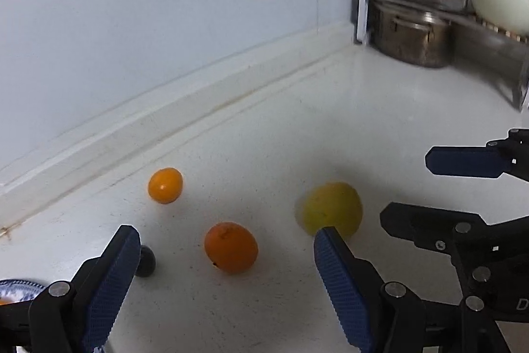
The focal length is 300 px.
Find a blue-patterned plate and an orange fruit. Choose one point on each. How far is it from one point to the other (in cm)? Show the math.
Blue-patterned plate: at (11, 290), depth ≈ 19.5 cm
Orange fruit: at (229, 244), depth ≈ 20.2 cm
Difference across the image ≈ 20.6 cm
Depth difference = 20.2 - 19.5 = 0.7 cm
Total distance = √(difference across the image² + depth difference²) = √(20.6² + 0.7²) = 20.6 cm
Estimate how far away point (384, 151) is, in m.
0.312
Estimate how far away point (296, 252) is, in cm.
23.0
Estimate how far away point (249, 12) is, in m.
0.387
